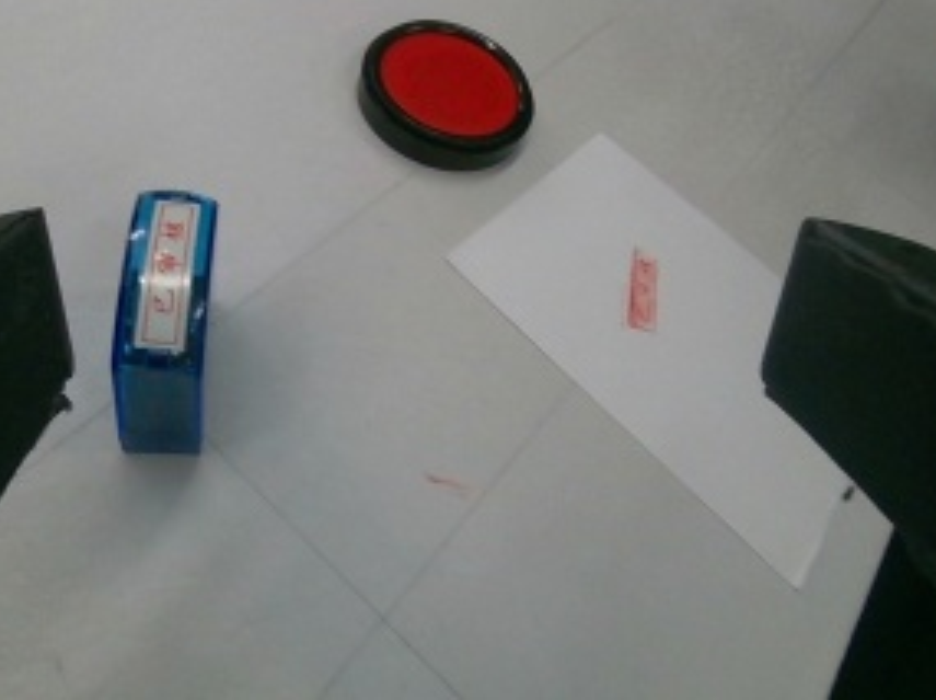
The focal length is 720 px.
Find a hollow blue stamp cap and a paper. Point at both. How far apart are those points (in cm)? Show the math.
Hollow blue stamp cap: at (165, 267), depth: about 15.7 cm
Paper: at (612, 271), depth: about 26.1 cm
Offset in the image plane: about 13.4 cm
Depth offset = 26.1 - 15.7 = 10.4 cm
Distance = sqrt(offset in the image plane^2 + depth offset^2) = sqrt(13.4^2 + 10.4^2) = 17.0 cm
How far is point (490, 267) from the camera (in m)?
0.249
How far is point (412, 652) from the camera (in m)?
0.180
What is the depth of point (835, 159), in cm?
32.6
